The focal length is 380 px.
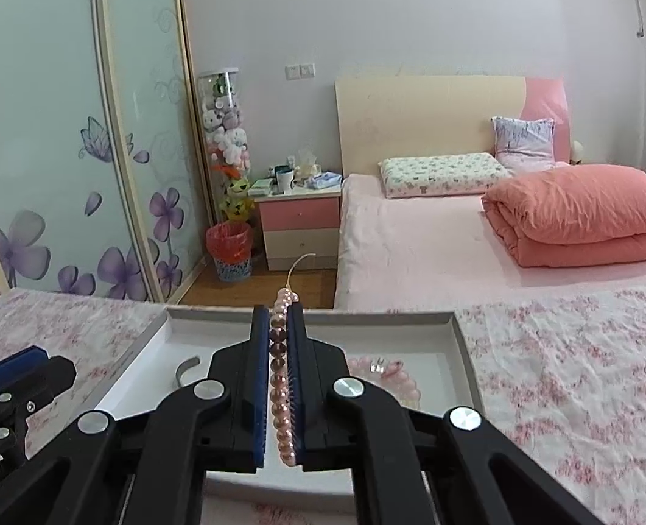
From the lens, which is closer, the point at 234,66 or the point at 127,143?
the point at 127,143

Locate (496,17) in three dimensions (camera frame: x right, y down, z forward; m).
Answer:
(1.114, -1.420, 1.747)

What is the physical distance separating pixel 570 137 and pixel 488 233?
136.0 cm

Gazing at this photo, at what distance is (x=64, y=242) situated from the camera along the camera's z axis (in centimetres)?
111.4

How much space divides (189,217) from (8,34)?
1.463m

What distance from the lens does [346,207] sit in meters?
1.774

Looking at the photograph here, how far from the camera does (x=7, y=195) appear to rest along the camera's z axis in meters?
0.831

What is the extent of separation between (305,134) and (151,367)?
2.011 meters

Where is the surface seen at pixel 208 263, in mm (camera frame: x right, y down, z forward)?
(-720, 12, 2303)

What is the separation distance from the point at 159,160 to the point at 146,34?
0.687m

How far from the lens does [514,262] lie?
1129 millimetres

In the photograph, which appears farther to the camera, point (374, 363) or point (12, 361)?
point (374, 363)

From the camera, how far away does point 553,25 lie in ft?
5.599

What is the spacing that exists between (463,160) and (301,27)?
1.201m

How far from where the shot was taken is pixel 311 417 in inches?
2.88

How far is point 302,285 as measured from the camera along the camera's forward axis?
6.616ft

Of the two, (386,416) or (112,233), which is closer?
(386,416)

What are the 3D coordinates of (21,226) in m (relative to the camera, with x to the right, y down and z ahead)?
(-0.941, -0.088, 0.900)

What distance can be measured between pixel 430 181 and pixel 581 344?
1477 millimetres

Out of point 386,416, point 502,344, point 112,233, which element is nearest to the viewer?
point 386,416

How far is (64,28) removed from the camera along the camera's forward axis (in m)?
0.962

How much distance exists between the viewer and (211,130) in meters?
1.986

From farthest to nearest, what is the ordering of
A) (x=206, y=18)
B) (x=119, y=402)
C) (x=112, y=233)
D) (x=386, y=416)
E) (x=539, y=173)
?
(x=206, y=18), (x=112, y=233), (x=539, y=173), (x=119, y=402), (x=386, y=416)
